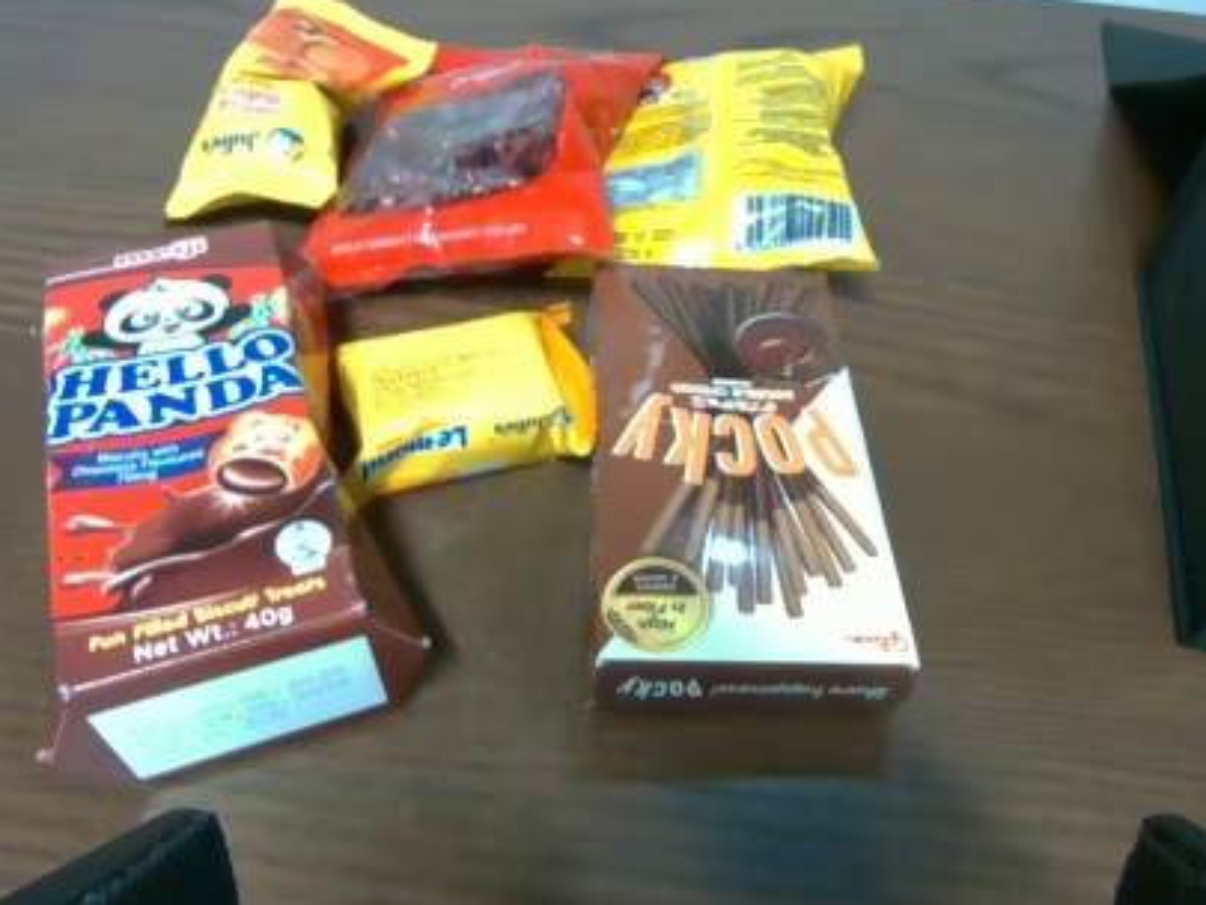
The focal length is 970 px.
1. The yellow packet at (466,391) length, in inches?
2.6 in
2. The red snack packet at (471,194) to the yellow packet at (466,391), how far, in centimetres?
8.1 cm
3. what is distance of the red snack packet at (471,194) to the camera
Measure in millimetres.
308 mm
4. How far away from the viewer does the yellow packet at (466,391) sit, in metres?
0.266 m
